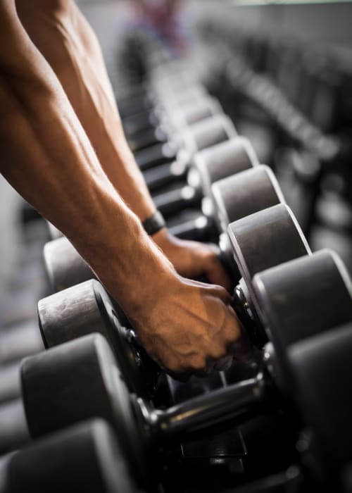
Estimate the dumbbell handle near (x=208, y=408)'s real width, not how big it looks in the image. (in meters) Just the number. 0.034
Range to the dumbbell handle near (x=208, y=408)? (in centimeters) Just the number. 74.4
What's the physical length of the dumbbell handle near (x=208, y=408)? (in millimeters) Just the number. 130
